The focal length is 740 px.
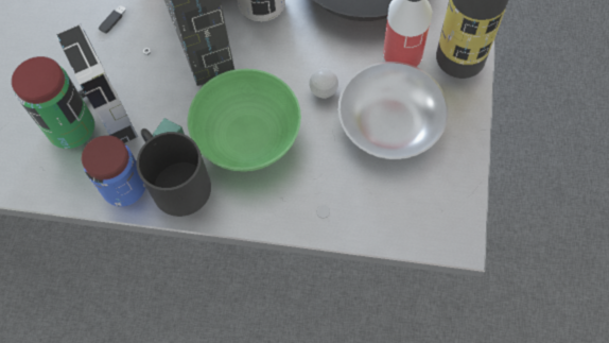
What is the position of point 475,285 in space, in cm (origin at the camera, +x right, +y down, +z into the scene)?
(36.9, 24.4, 159.2)

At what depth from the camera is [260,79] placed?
105.5cm

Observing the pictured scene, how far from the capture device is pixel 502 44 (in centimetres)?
183.2

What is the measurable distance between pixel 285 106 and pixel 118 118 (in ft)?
0.753

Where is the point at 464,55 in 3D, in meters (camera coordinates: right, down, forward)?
(0.226, -0.164, 1.039)

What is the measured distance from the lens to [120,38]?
1.137 m

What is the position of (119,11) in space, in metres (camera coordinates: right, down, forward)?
(-0.286, -0.248, 1.151)

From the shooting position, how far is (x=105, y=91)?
0.940 m

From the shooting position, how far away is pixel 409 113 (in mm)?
1070

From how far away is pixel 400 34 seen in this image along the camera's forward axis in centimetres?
100.5

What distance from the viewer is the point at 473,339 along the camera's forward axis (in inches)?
60.92

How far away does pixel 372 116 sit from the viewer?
1.070 m

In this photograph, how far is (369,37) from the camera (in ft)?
3.700
